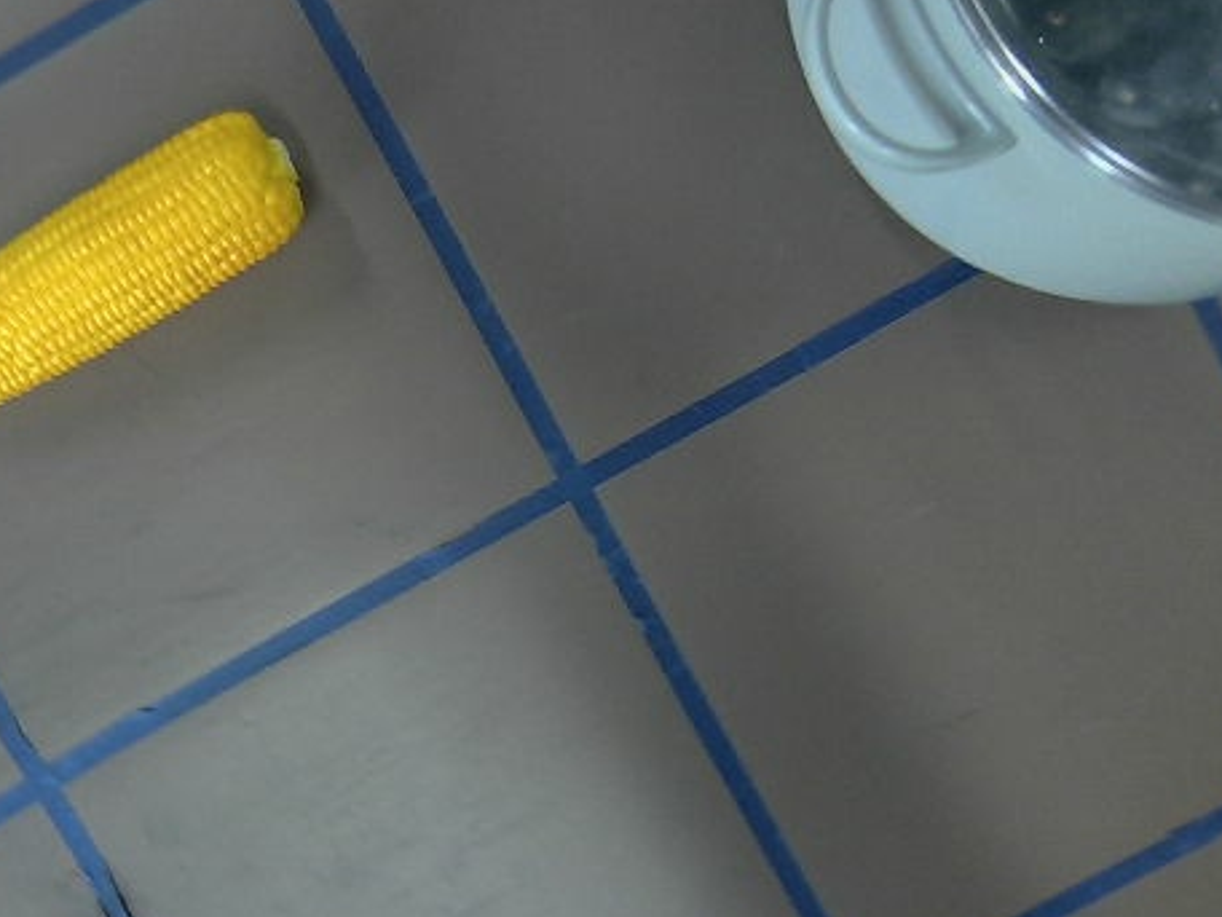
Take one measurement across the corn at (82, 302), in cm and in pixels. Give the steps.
Real span ≈ 4.8 cm
Opposite edges: (36, 226), (110, 347)
Span in pixels = √((110 − 36)² + (347 − 226)²) = 142 px
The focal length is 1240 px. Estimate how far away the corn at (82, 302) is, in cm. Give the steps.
Depth = focal length × real span / span in pixels = 1240 × 4.8 / 142 = 41.9 cm
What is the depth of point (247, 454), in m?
0.476
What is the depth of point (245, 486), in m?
0.477
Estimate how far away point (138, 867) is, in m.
0.491
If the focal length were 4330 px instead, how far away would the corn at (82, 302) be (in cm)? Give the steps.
Depth = focal length × real span / span in pixels = 4330 × 4.8 / 142 = 146.4 cm
